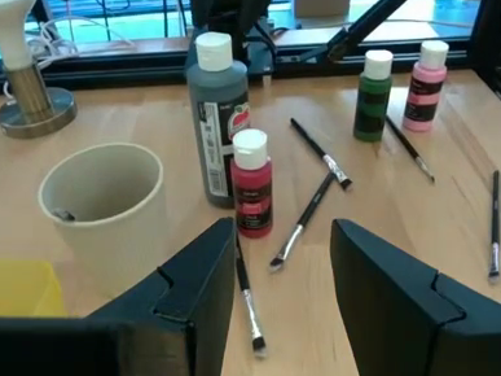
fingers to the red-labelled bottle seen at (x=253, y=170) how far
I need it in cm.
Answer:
22.0 cm
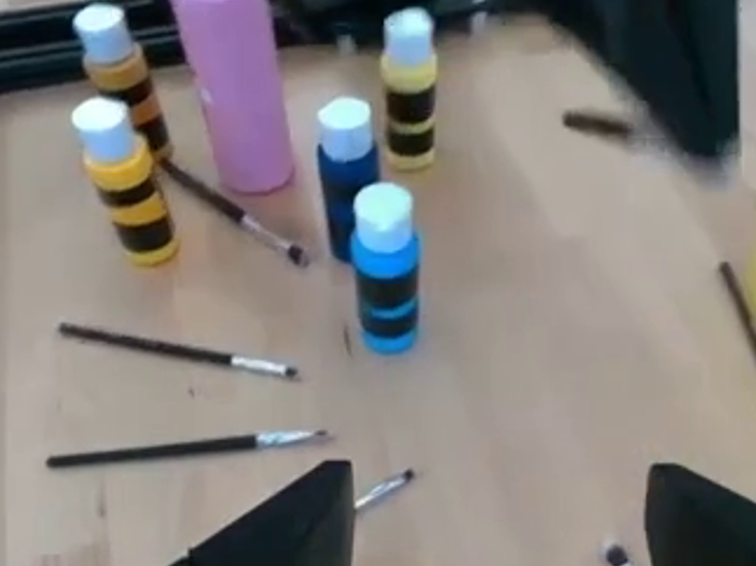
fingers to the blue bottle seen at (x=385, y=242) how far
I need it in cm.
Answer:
26.5 cm
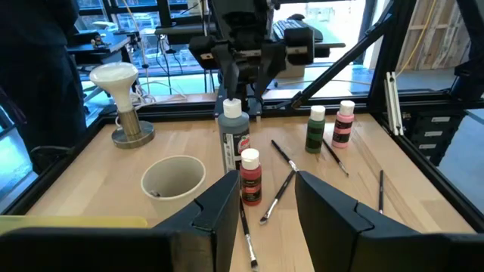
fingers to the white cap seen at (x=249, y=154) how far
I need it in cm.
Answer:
25.4 cm
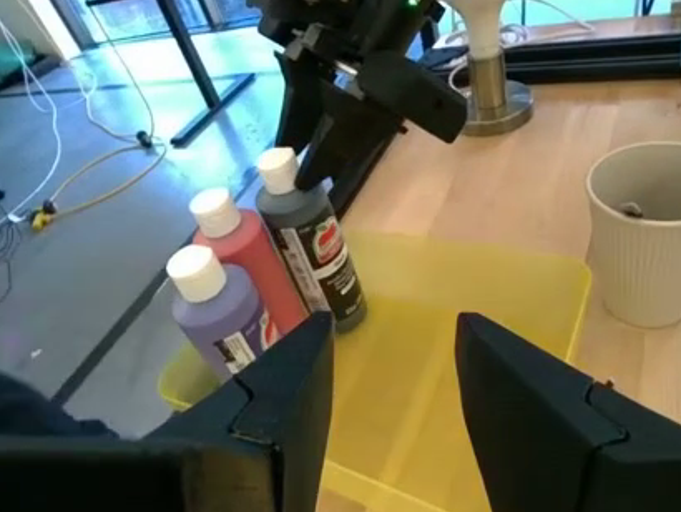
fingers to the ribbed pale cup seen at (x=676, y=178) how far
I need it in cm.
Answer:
32.6 cm
